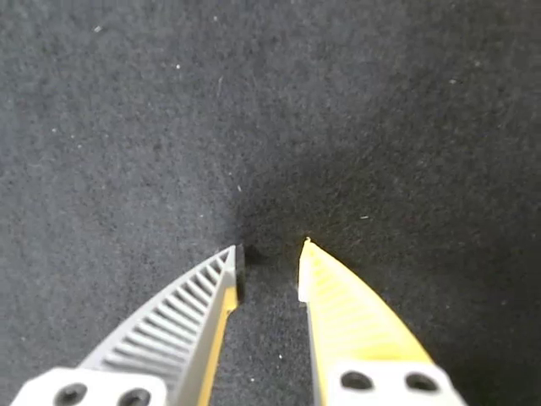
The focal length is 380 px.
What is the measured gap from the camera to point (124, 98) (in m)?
0.115

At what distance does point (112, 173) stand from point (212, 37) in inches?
2.05

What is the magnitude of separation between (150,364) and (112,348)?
10mm

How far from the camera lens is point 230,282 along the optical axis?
10.8 cm

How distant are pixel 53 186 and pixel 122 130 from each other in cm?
3.2

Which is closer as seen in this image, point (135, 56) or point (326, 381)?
point (326, 381)

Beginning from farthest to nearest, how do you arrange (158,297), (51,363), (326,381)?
(51,363), (158,297), (326,381)

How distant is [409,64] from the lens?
104 mm

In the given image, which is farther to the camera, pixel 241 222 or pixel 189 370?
pixel 241 222

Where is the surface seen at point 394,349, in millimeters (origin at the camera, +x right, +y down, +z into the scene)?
(28, 32, 82)

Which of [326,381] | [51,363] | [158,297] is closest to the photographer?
[326,381]

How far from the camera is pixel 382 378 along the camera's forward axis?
72 mm

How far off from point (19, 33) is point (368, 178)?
112 millimetres

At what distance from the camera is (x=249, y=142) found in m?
0.114

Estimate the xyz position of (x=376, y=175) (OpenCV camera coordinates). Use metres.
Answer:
(0.034, -0.007, 0.113)

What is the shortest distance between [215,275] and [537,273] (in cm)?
9.5

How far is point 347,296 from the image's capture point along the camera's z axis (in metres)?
0.099

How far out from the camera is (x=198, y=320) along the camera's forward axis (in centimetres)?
9.1

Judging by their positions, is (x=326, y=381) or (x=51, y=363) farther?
(x=51, y=363)

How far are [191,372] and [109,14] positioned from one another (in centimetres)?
9.7

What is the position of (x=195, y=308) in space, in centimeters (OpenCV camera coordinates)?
(-1.6, 2.8, 9.6)

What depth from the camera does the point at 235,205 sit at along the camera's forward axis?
12.0 cm

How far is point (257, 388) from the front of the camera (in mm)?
136
